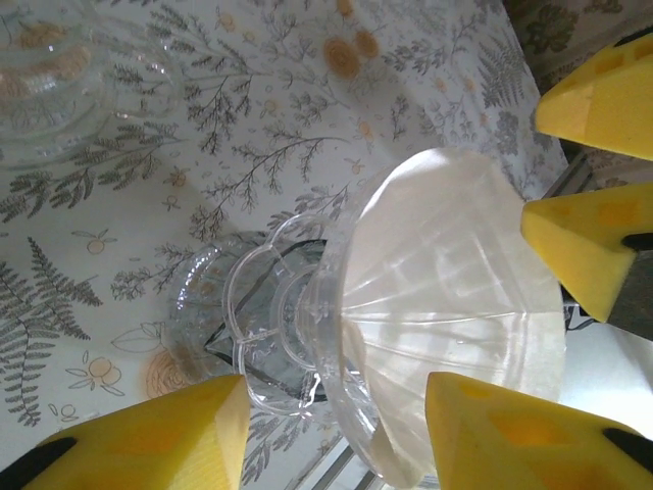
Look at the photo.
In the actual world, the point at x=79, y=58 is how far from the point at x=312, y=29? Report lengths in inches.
7.4 in
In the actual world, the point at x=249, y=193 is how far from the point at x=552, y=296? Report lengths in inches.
8.0 in
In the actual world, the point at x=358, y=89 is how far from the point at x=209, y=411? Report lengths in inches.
13.4 in
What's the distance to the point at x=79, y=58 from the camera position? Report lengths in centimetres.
23.2 cm
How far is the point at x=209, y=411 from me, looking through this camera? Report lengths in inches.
2.8 in
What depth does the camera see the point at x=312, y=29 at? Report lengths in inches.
13.4 in
